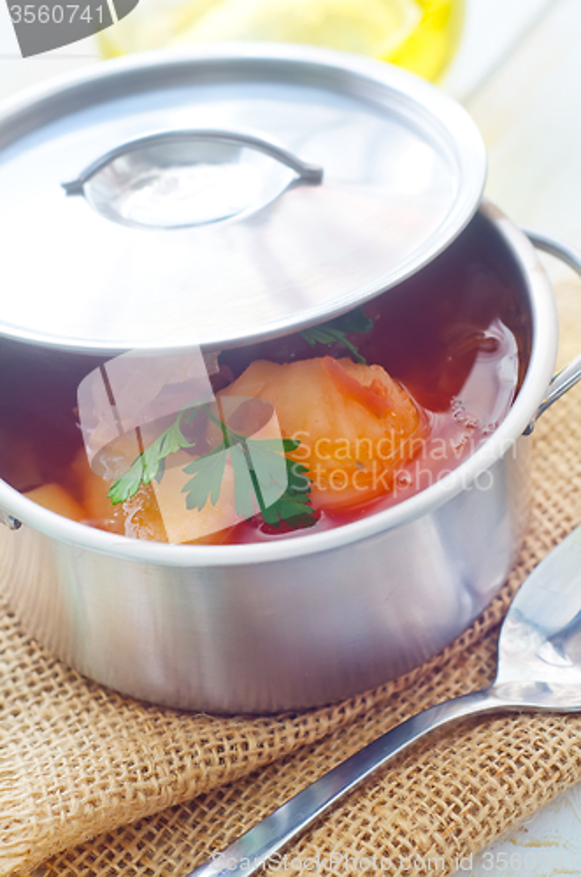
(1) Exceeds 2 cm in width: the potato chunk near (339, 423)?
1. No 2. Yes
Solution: 2. Yes
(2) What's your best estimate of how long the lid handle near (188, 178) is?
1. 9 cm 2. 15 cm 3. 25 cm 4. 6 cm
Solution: 4. 6 cm
